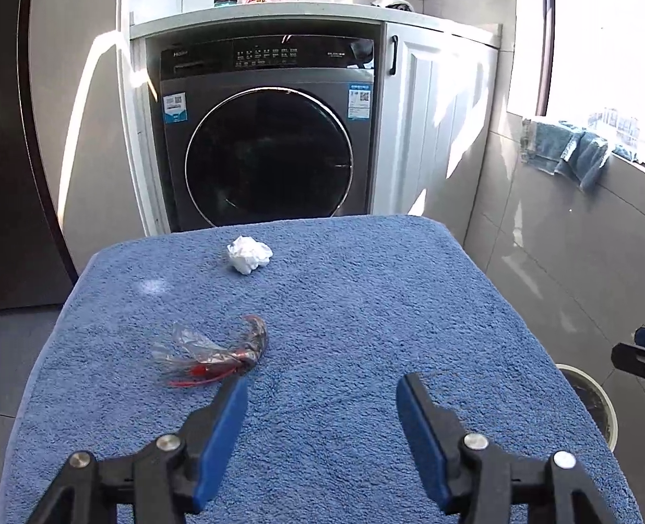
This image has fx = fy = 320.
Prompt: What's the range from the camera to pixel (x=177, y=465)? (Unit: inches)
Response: It's 2.5in away.

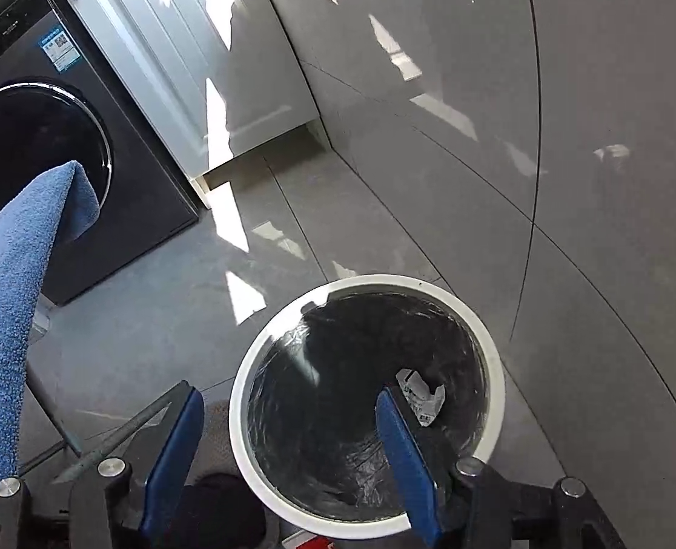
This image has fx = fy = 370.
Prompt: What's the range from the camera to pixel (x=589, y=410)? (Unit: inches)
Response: It's 12.7in away.

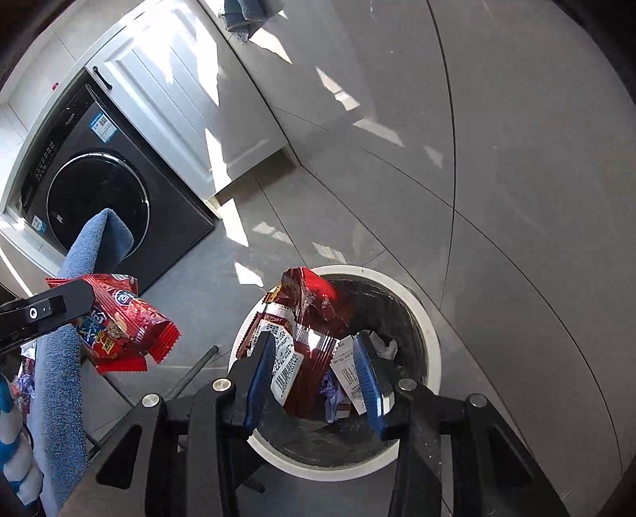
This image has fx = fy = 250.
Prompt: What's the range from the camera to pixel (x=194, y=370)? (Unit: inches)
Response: It's 19.4in away.

